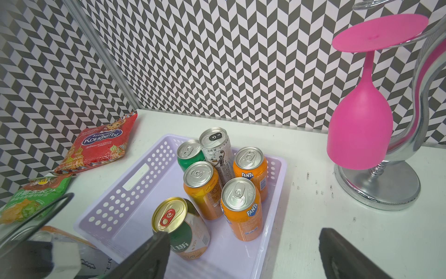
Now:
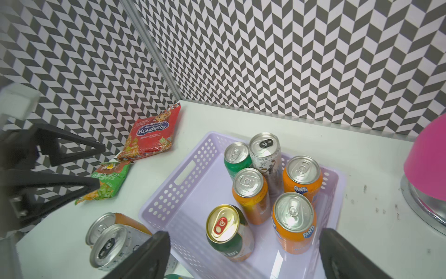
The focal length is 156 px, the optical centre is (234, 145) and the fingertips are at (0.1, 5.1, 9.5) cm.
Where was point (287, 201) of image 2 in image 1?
[234, 185]
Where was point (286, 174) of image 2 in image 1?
[235, 163]
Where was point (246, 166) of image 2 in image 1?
[198, 161]
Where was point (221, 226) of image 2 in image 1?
[168, 218]
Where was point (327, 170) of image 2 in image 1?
[272, 159]
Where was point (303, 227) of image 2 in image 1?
[246, 205]
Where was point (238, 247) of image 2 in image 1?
[187, 238]
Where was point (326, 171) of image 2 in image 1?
[272, 160]
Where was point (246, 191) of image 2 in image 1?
[196, 182]
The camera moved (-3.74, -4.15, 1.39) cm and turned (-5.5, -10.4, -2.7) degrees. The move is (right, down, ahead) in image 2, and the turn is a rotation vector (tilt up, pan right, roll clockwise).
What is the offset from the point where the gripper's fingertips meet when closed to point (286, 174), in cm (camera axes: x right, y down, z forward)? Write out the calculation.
Match in image 1: (235, 163)
Lens distortion: small
Corrected for the turn = (235, 163) rotated by (5.5, 10.4, 2.7) degrees = (263, 149)
Disparity in y = 149 - 174 = -25 px
Pixels from centre = 149 - 145 = 4 px
Depth = (focal length * move down - pixels from centre * move ahead) / disparity = (156 * (-4.15) - 4 * 1.39) / (-25) = (-647.4 - 5.56) / (-25) = -652.96 / (-25) = 26.1 cm
Right of the camera ~ 8.6 cm
Down from the camera ~ 4.4 cm
From the fingertips = (right, down, depth) - fingertips = (8.6, 4.4, 26.1) - (0.1, 5.1, 9.5) = (8.5, -0.7, 16.6) cm
Would the fingertips close on that exact spot? no
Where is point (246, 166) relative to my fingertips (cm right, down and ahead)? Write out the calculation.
Match in image 1: (198, 161)
Lens distortion: small
Corrected for the turn = (198, 161) rotated by (5.5, 10.4, 2.7) degrees = (227, 145)
Disparity in y = 145 - 166 = -21 px
Pixels from centre = 145 - 145 = 0 px
Depth = (focal length * move down - pixels from centre * move ahead) / disparity = (156 * (-4.15) - 0 * 1.39) / (-21) = (-647.4 - 0) / (-21) = -647.4 / (-21) = 30.8 cm
Right of the camera ~ 2.3 cm
Down from the camera ~ 3.8 cm
From the fingertips = (right, down, depth) - fingertips = (2.3, 3.8, 30.8) - (0.1, 5.1, 9.5) = (2.2, -1.3, 21.3) cm
Would the fingertips close on that exact spot? no
